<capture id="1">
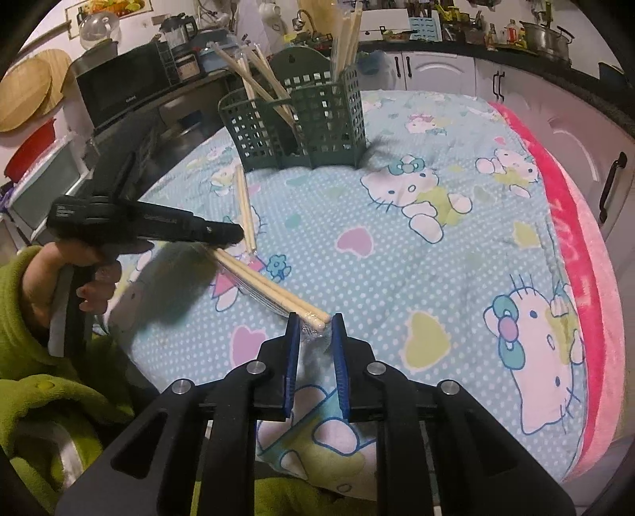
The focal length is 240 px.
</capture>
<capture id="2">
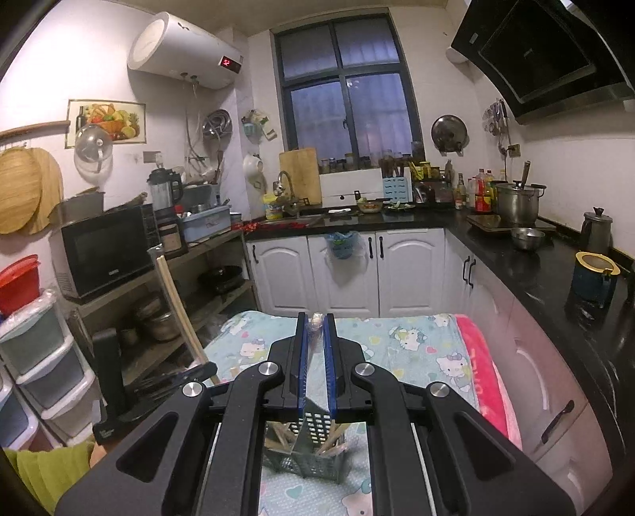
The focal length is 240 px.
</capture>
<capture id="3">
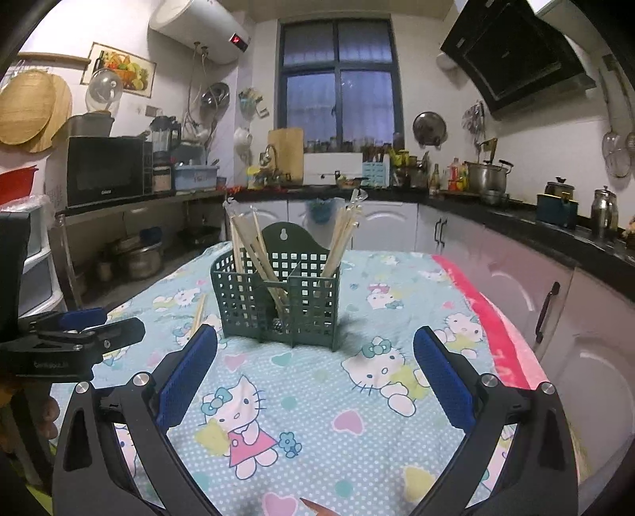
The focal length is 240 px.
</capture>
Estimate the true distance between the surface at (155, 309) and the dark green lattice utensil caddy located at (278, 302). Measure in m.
0.285 metres
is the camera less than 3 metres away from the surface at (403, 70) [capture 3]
Yes
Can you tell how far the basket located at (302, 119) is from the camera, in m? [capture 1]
0.247 metres
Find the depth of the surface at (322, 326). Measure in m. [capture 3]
0.316 metres
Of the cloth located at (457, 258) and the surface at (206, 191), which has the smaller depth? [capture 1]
The cloth located at (457, 258)
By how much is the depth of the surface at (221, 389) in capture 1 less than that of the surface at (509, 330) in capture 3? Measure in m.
0.246 metres
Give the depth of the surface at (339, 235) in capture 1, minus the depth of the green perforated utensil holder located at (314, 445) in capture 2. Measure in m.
-0.136 metres
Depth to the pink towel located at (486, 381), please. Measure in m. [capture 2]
0.385 metres
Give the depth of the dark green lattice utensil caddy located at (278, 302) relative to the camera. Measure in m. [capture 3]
0.323 metres
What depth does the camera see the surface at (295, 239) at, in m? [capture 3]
0.359 metres
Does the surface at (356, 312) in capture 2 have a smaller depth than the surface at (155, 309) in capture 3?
No
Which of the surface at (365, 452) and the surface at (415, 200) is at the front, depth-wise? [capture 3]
The surface at (365, 452)
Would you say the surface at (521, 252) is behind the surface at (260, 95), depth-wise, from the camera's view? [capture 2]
No
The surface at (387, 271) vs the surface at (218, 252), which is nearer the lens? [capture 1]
The surface at (387, 271)
